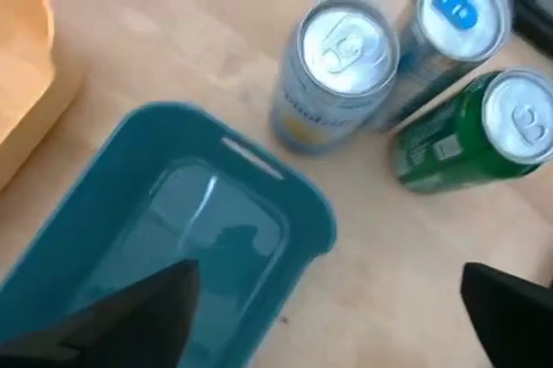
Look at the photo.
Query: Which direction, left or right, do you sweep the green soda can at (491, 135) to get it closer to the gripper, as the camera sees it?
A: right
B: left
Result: B
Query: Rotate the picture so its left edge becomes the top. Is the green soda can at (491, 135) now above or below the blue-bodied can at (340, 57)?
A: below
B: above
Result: A
